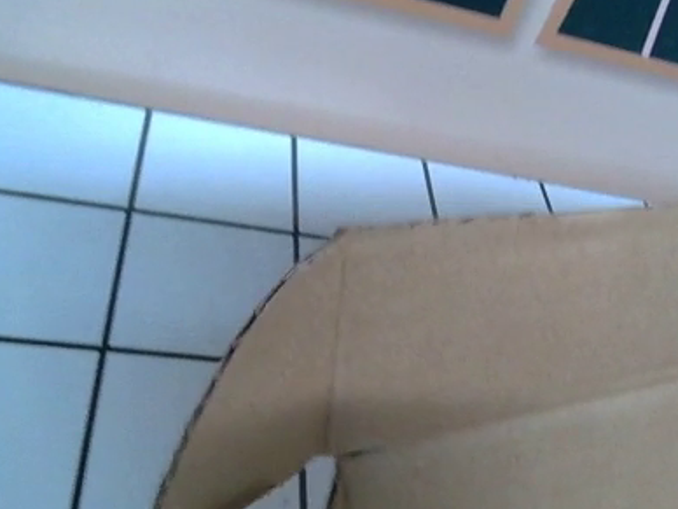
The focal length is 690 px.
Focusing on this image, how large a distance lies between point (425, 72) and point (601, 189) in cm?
20.0

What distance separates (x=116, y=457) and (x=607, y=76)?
414 millimetres

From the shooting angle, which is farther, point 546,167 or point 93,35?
point 546,167

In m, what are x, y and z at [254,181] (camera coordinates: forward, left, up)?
(0.462, 0.055, 0.047)

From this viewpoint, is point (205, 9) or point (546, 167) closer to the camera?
point (205, 9)

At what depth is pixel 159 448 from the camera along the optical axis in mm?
320

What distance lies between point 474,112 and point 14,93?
0.31 metres

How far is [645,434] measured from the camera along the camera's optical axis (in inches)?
6.97

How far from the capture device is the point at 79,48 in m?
0.46

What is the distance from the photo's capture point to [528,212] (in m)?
0.52

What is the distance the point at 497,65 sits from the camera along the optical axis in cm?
48.9

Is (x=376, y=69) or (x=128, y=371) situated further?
(x=376, y=69)

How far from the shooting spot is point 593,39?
479 mm

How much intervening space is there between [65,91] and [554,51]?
334 millimetres

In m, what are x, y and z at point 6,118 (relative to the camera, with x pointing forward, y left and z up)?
(0.443, 0.204, 0.083)

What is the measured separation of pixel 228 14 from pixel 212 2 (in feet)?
0.04

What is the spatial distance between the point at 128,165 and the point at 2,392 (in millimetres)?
171

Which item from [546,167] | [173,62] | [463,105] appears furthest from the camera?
[546,167]

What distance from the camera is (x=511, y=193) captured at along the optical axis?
527 millimetres

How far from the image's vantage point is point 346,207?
46.9 centimetres

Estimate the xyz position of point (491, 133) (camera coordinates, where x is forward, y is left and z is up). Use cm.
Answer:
(53.1, -11.7, 9.2)

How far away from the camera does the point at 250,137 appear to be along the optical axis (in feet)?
1.61

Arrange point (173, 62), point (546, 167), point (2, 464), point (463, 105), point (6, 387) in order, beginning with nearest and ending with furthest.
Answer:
point (2, 464)
point (6, 387)
point (173, 62)
point (463, 105)
point (546, 167)
